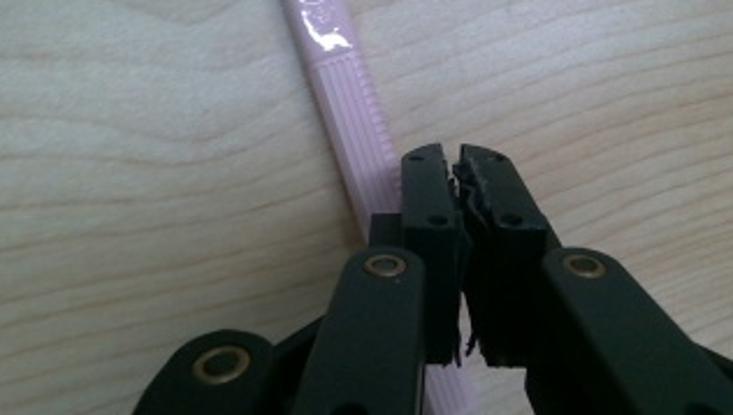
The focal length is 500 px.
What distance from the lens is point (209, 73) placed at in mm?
107

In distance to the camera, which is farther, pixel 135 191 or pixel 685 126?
pixel 685 126

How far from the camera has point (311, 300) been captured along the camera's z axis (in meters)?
0.113

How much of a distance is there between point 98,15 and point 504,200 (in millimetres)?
88

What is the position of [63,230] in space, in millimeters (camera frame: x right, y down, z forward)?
(-60, 4, 103)

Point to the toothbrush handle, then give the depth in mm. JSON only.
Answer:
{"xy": [339, 77], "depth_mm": 108}

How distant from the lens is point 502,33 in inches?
4.63

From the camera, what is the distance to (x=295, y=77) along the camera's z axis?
0.360 ft

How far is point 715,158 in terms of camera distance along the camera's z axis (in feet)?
0.425

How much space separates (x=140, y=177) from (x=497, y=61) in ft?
0.275

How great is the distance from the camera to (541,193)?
4.78 inches

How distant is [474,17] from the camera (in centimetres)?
11.6

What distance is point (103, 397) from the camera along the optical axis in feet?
0.348

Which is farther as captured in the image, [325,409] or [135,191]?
[135,191]

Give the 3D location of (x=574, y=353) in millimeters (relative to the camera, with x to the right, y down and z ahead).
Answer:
(26, 18, 62)

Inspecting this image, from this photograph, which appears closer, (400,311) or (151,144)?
(400,311)

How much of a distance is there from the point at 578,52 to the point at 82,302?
125 millimetres

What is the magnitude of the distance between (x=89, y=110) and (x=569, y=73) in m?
0.109
